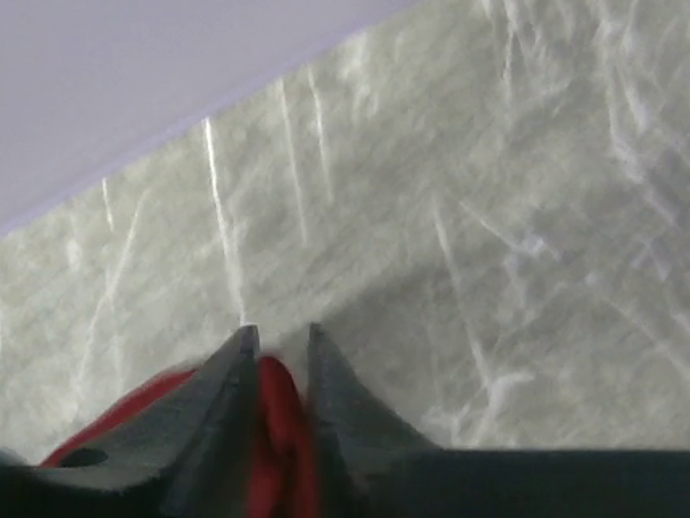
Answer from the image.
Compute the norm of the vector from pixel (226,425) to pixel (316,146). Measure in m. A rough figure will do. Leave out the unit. 0.26
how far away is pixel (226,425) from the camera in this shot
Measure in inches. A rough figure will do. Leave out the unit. 4
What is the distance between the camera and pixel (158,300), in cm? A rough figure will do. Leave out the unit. 34
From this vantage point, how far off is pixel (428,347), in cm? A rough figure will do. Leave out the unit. 32
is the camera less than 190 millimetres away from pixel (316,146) no
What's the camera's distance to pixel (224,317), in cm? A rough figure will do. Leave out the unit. 34
